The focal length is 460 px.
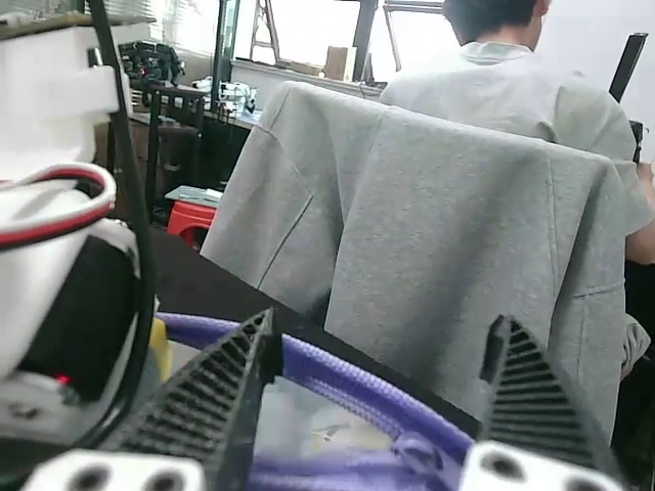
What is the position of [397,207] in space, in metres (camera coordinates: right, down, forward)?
(0.087, -0.037, 0.532)

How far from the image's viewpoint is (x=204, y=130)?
6.566 feet

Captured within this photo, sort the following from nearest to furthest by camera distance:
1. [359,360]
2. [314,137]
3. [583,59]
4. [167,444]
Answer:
1. [167,444]
2. [359,360]
3. [314,137]
4. [583,59]

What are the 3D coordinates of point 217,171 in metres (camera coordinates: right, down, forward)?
(-0.455, -0.295, 2.019)

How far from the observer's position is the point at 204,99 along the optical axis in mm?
1891

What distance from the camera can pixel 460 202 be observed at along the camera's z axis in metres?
0.505

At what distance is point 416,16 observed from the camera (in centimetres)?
208.7

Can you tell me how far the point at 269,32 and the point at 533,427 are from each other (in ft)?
8.315

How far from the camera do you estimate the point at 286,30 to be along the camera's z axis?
7.874ft

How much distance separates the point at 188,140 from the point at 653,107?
1.724 meters

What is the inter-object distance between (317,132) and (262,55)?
2016 millimetres

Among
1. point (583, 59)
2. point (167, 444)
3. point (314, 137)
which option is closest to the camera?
point (167, 444)

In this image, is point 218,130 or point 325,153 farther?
point 218,130

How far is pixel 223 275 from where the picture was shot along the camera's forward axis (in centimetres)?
54.0

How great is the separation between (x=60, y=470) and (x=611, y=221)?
20.59 inches

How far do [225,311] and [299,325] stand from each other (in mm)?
76

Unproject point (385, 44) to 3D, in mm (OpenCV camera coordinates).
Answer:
(297, -914, 2187)

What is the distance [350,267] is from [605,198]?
0.276m

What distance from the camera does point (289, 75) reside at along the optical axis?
2.220 metres

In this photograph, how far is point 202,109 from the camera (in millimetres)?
1914

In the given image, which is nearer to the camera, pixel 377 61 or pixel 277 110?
pixel 277 110

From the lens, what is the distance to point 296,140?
600 mm

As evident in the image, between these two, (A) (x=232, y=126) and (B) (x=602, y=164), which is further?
(A) (x=232, y=126)
